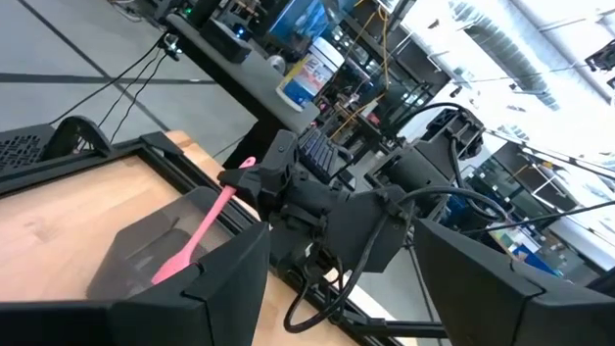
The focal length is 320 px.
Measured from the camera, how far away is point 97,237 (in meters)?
0.375

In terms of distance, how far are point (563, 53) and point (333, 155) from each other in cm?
377.1

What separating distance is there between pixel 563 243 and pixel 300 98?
5.092 meters

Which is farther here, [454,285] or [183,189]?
[183,189]

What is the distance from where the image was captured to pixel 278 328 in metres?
0.468

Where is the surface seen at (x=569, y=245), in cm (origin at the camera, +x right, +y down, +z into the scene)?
(364.5, 100.9, 431.7)

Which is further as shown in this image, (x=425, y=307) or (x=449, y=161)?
(x=425, y=307)

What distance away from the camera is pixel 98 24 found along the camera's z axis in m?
2.897

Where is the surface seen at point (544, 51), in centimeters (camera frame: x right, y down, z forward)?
(266.3, -136.7, 351.6)

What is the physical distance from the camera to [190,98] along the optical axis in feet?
10.064

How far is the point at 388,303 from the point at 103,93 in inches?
110.41

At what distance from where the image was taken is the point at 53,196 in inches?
14.75

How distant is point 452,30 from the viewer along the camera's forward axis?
425.4 centimetres

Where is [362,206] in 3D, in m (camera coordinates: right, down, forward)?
(0.047, 0.029, 0.271)

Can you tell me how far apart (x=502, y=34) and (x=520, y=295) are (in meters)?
4.586

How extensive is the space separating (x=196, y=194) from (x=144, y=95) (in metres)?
2.437

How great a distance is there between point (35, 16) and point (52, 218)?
2.884m

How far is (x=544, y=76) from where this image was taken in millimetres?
3661

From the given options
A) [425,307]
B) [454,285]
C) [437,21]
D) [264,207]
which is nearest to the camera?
[454,285]

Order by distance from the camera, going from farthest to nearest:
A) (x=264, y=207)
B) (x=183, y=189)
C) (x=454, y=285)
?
(x=183, y=189), (x=264, y=207), (x=454, y=285)

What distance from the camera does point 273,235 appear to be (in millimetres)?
338

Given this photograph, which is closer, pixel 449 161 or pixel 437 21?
pixel 449 161

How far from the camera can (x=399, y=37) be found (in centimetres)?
459.8
